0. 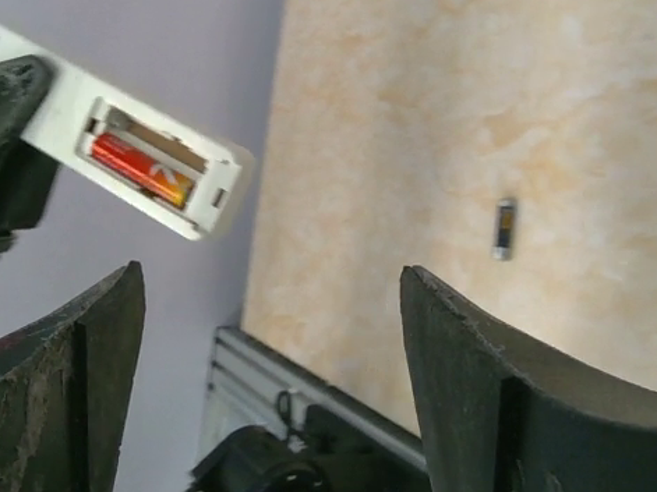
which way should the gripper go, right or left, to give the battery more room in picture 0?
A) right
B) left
A
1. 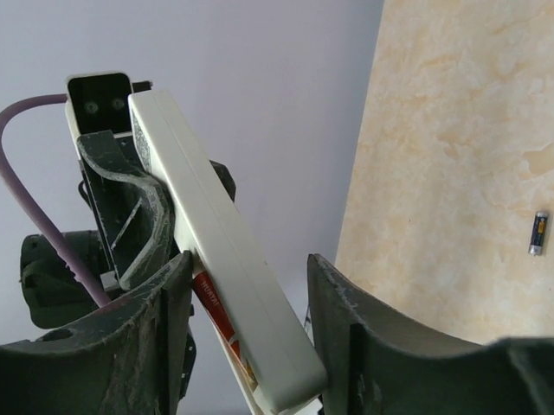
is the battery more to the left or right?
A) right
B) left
A
